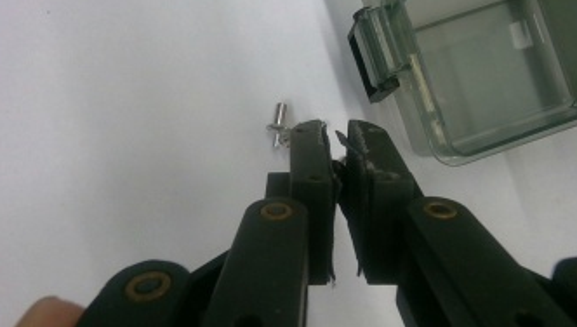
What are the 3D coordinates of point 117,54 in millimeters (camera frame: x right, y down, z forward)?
(-67, -43, 151)

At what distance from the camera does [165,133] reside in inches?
5.86

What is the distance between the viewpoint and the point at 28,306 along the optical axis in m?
0.15

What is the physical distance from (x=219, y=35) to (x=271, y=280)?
115mm

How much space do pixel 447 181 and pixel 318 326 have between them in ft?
0.24

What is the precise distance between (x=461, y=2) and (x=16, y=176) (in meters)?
0.18

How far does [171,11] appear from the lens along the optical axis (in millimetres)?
149

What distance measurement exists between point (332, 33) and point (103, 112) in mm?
94

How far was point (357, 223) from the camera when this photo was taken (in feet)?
0.28

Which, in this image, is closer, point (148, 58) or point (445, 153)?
point (445, 153)

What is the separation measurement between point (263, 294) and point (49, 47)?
147mm

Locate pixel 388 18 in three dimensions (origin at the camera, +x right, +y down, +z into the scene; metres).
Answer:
(0.029, -0.042, 0.108)

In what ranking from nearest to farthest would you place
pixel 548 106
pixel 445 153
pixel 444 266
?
pixel 444 266
pixel 445 153
pixel 548 106

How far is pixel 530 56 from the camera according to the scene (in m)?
0.14

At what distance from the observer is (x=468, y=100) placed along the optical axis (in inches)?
5.55

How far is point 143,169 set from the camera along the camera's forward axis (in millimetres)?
149

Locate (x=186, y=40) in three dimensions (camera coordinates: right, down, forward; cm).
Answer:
(-3.9, -4.8, 14.9)

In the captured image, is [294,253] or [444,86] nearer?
[294,253]

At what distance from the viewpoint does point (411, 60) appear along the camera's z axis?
0.10 meters

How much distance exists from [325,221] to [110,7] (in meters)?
0.13

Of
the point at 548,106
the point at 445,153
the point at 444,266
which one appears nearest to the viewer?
the point at 444,266

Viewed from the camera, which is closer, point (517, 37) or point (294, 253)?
point (294, 253)

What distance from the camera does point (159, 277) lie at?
0.208 ft
